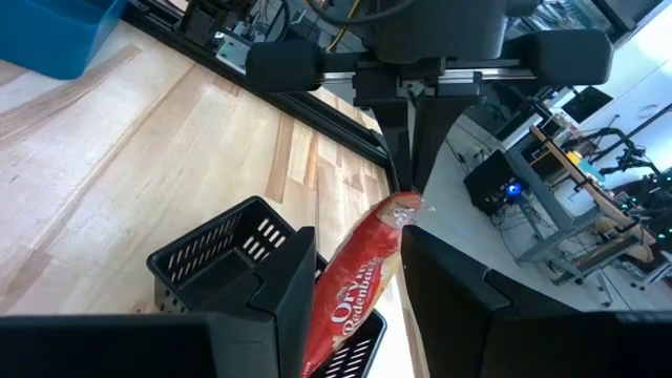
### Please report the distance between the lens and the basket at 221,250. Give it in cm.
The distance between the lens and the basket at 221,250 is 28.9 cm.

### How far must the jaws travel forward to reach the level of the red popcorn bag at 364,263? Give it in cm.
Moving straight along its axis, the tool tip reaches the level of the red popcorn bag at 364,263 after 6.7 cm.

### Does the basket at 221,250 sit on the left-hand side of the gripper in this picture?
yes

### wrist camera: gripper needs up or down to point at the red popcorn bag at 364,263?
In the gripper's camera frame, the direction toward the red popcorn bag at 364,263 is down.

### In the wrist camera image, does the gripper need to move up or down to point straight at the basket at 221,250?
Seen from the hand camera, aiming at the basket at 221,250 calls for a shift down.

